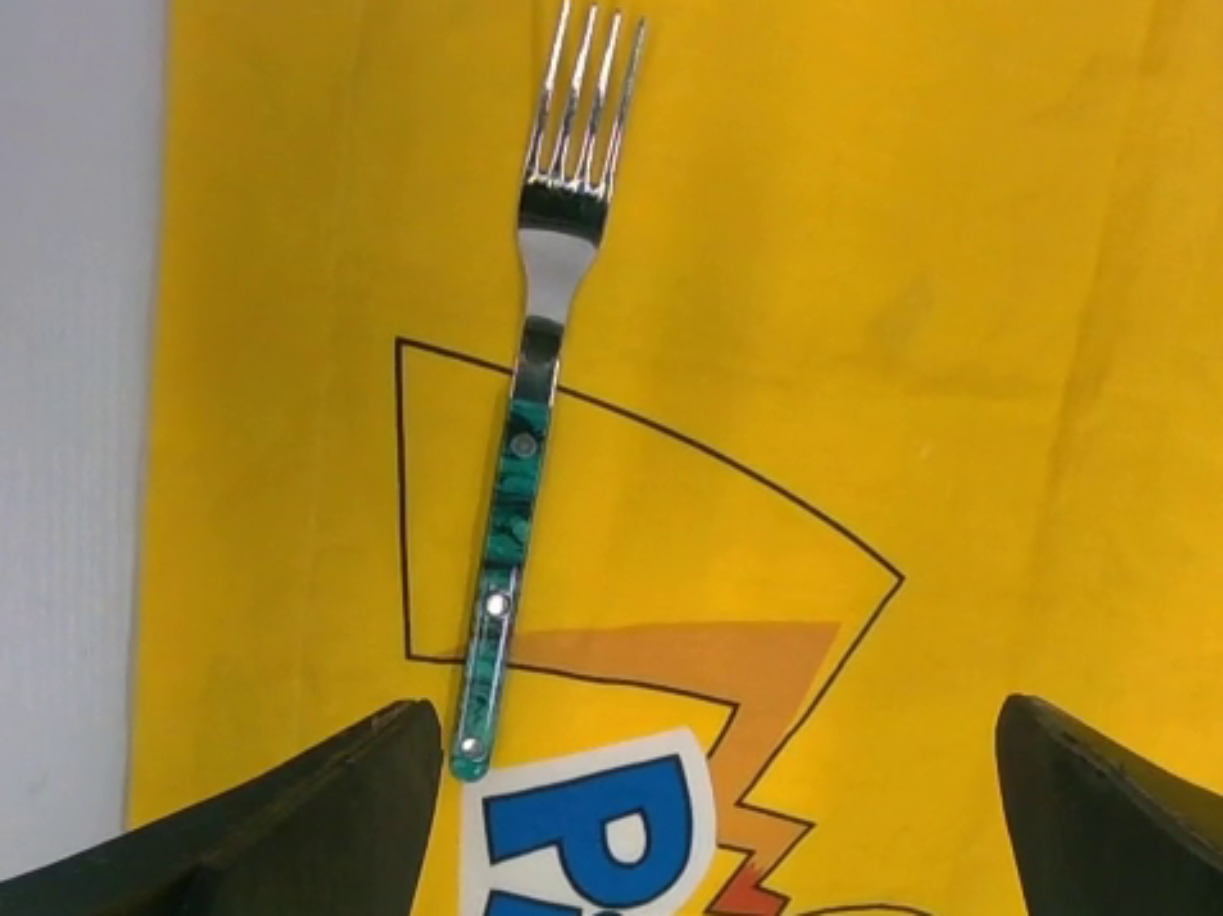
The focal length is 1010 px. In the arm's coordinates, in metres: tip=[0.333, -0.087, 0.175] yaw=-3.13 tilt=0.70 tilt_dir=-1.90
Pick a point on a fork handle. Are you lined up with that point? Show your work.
Fork handle: pixel (498, 591)
Spot straight below the gripper: (579, 547)
Gap right in the image ≈ -0.024 m
Gap up in the image ≈ -0.010 m
Image right, in the arm's axes = (cos(yaw), sin(yaw)) = (cos(-3.13), sin(-3.13)) = (-1.000, -0.012)
Image up, in the arm's axes = (-sin(yaw), cos(yaw)) = (0.012, -1.000)
Move = gap right * image right + gap up * image up = -0.024 * (-1.000, -0.012) + (-0.010) * (0.012, -1.000) = (0.024, 0.010) m
Target = tip + move = (0.333, -0.087) + (0.024, 0.010) = (0.357, -0.077) m
Length of the move = sqrt(0.024^2 + 0.010^2) = 0.026 m
Lined up (within 0.02 m)? 0.026 >= 0.02, so no
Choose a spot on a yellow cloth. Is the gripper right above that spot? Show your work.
Yellow cloth: pixel (1039, 329)
Spot straight below the gripper: (579, 547)
Gap right in the image ≈ 0.146 m
Gap up in the image ≈ 0.062 m
Image right, in the arm's axes = (cos(yaw), sin(yaw)) = (cos(-3.13), sin(-3.13)) = (-1.000, -0.012)
Image up, in the arm's axes = (-sin(yaw), cos(yaw)) = (0.012, -1.000)
Move = gap right * image right + gap up * image up = 0.146 * (-1.000, -0.012) + 0.062 * (0.012, -1.000) = (-0.145, -0.064) m
Target = tip + move = (0.333, -0.087) + (-0.145, -0.064) = (0.188, -0.151) m
Length of the move = sqrt((-0.145)^2 + (-0.064)^2) = 0.158 m
Lined up (within 0.02 m)? 0.158 >= 0.02, so no
